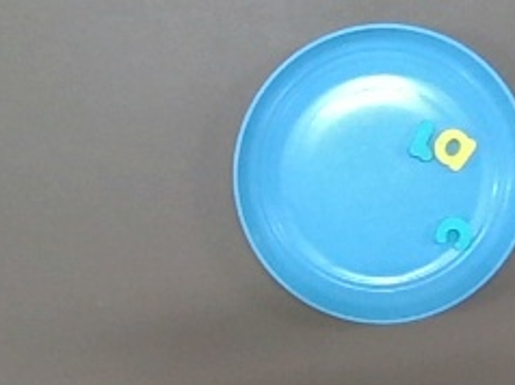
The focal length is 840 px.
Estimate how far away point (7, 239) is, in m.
0.582
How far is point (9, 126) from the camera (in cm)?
57.0
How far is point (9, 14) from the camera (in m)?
0.557
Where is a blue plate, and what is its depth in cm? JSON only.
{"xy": [386, 171], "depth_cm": 56.8}
